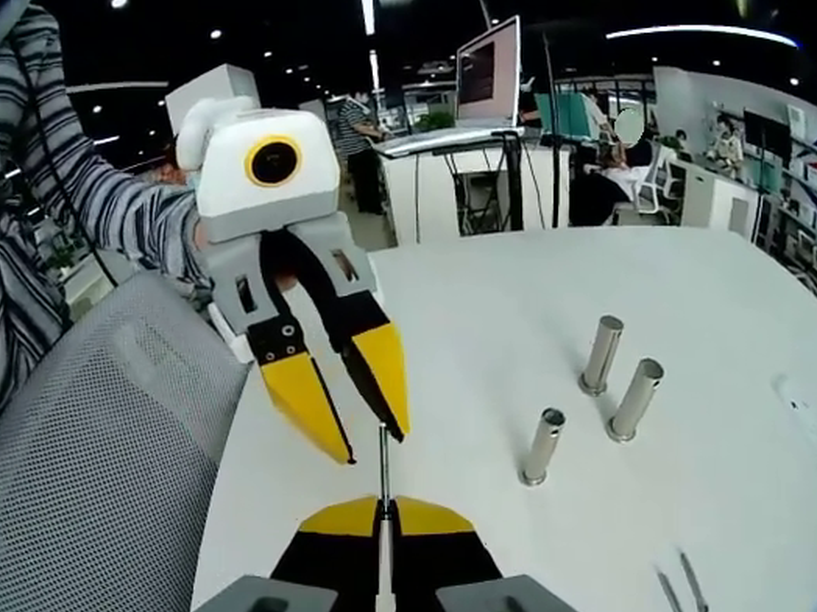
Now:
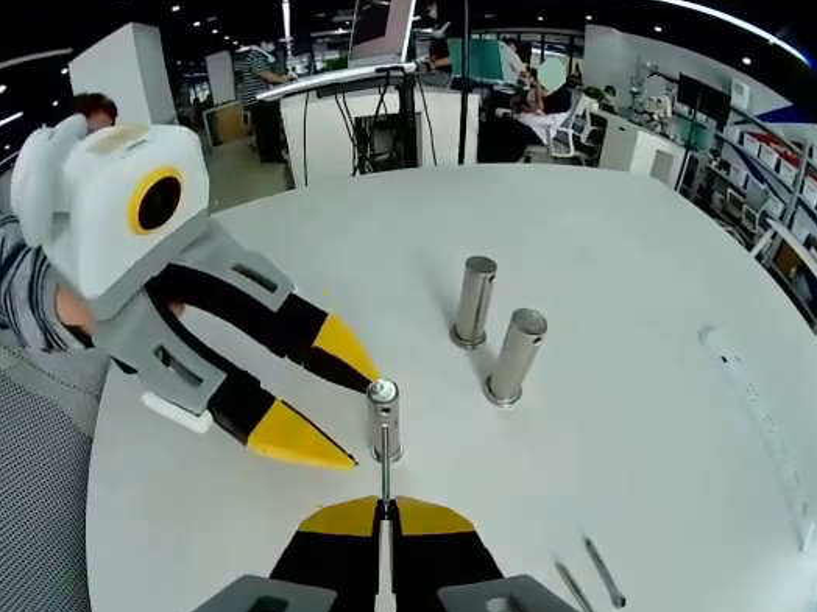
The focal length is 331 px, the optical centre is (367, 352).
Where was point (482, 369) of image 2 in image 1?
[605, 412]
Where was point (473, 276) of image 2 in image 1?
[605, 332]
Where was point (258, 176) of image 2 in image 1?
[359, 224]
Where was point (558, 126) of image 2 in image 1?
[643, 181]
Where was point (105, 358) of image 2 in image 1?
[241, 377]
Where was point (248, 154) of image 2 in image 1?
[347, 203]
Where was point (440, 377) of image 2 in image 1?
[571, 418]
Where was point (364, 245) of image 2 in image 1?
[496, 301]
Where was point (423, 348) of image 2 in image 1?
[556, 393]
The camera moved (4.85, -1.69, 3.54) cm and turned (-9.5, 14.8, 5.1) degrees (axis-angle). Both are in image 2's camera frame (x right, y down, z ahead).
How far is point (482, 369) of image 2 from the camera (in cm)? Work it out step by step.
In image 1: (605, 412)
Lens distortion: too large to triangulate
Depth ~ 21.5 cm
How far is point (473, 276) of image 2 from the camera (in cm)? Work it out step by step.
In image 1: (605, 332)
Lens distortion: too large to triangulate
Depth ~ 18.6 cm
